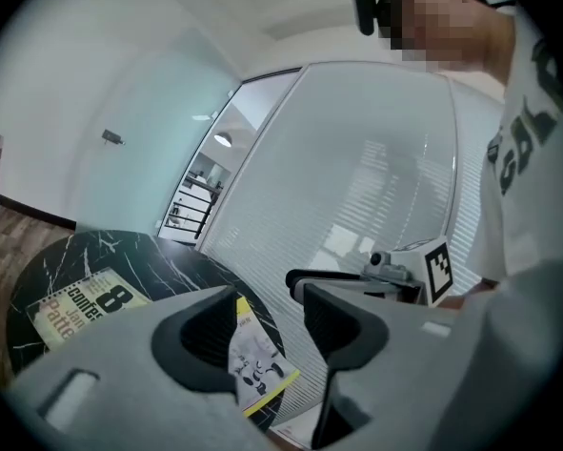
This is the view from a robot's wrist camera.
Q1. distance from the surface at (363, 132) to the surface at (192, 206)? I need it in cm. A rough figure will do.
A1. 219 cm

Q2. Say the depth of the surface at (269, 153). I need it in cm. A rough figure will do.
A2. 89 cm

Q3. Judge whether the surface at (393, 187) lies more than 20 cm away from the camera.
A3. yes

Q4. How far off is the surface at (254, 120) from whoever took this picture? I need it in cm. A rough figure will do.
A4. 194 cm

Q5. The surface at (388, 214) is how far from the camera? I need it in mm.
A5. 548 mm

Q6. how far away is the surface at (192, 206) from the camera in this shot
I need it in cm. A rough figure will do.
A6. 191 cm

